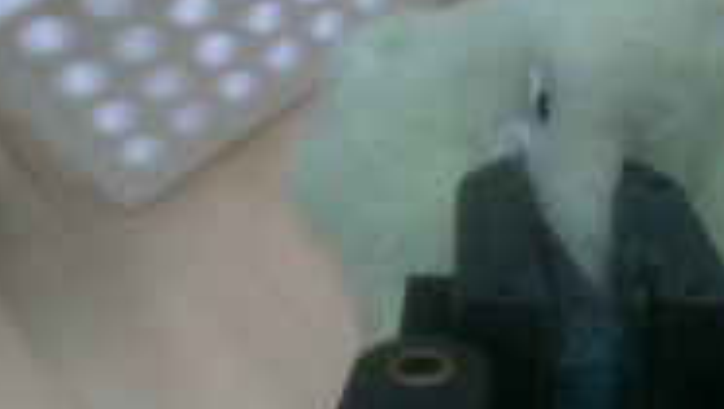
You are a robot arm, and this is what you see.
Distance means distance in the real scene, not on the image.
> So how far is point (118,9) from point (262,173)?
About 67 mm
> Which is at a greater distance from the camera, point (687,161) or point (196,122)?
Point (196,122)
> Please determine whether point (262,173) is closer to the camera than point (118,9). Return a boolean.
False
> Depth to point (254,118), please.
About 247 mm
> Under 340 mm from the camera, point (9,399)? Return a boolean.
True
